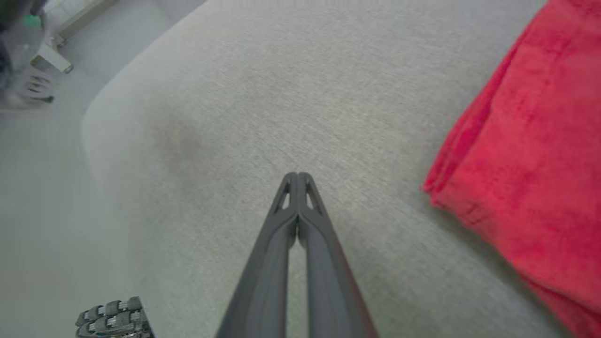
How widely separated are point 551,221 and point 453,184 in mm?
33

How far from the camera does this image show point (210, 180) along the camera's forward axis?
0.19 metres

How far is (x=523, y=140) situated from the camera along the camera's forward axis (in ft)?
0.29

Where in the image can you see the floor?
[56,187]

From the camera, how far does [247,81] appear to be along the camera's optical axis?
23.3 cm

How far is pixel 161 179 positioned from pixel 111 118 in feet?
0.50

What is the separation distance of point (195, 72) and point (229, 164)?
15.2 cm

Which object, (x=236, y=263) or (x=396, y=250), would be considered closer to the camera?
(x=396, y=250)

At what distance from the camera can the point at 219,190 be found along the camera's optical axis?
18.4cm

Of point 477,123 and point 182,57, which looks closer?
point 477,123

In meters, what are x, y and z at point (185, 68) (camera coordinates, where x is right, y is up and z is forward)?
(-0.141, 0.122, 0.284)

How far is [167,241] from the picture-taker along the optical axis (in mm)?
179

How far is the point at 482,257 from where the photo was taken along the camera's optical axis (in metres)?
0.11

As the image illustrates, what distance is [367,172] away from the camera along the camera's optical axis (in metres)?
0.15

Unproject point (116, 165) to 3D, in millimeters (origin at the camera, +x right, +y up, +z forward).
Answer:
(-196, 2, 243)

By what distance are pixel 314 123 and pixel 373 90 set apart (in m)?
0.05

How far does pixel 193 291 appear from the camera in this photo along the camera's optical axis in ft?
0.50

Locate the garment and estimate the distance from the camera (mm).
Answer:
(530, 164), 85 mm

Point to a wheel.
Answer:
(112, 319)

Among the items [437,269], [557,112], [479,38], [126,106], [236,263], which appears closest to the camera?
[557,112]
